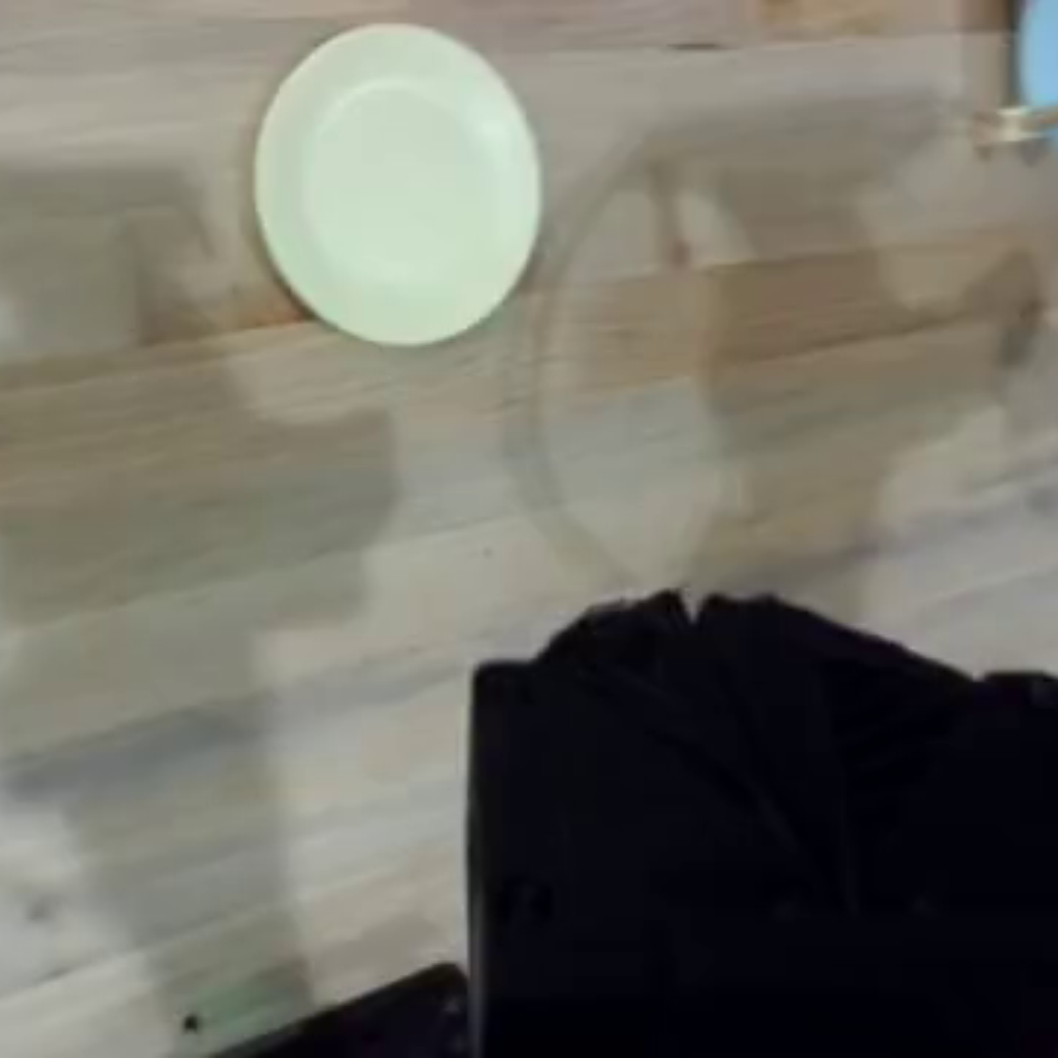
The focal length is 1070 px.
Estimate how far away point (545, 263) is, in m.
0.441
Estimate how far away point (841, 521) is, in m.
0.534
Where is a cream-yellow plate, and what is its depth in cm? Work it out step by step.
Pixel: (392, 160)
Opposite edges: (257, 185), (539, 185)
Size in the image = 539 − 257 = 282 px
Real size ≈ 11.2 cm
Depth = focal length × real size / size in the image = 1070 × 11.2 / 282 = 42.5 cm
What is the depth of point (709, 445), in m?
0.492
